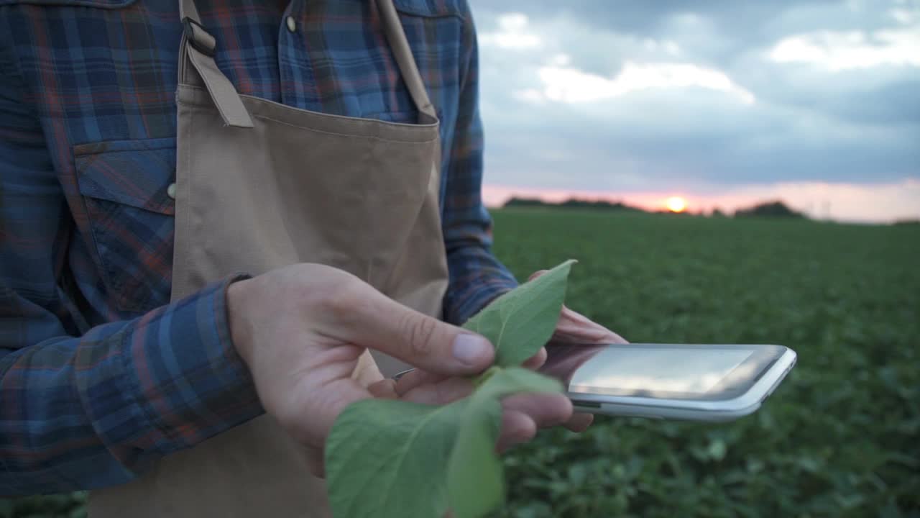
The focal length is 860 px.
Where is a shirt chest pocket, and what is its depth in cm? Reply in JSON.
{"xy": [131, 216], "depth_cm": 64.0}
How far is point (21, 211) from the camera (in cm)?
61.1
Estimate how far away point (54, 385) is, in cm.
59.9
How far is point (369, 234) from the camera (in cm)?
73.7
